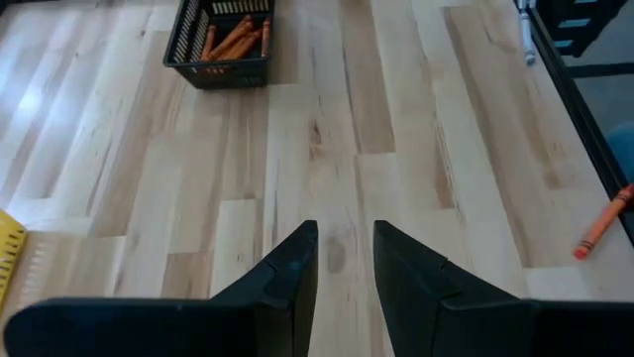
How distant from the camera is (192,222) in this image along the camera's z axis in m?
0.305

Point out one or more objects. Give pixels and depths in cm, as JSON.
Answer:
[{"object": "orange-red crayon", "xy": [604, 222], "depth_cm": 27.1}]

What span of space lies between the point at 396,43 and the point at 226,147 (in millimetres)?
242

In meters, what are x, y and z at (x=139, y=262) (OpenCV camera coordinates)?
(-0.164, 0.074, 0.291)

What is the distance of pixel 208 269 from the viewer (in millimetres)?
284

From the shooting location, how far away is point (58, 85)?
39.9 cm

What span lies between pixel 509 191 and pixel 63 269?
419 mm

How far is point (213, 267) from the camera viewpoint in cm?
28.5

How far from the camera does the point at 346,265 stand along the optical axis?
278 mm

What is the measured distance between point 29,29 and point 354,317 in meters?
0.581

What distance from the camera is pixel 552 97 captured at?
342 mm

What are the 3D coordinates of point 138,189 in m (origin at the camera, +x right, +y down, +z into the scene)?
(-0.184, 0.009, 0.325)

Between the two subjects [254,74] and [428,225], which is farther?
[254,74]

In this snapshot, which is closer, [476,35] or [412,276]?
[412,276]

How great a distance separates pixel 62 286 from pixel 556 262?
16.95 inches

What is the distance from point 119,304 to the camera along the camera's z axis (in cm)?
3.4

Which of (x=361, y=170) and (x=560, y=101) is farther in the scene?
(x=560, y=101)

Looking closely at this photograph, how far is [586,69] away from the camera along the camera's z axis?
1419mm
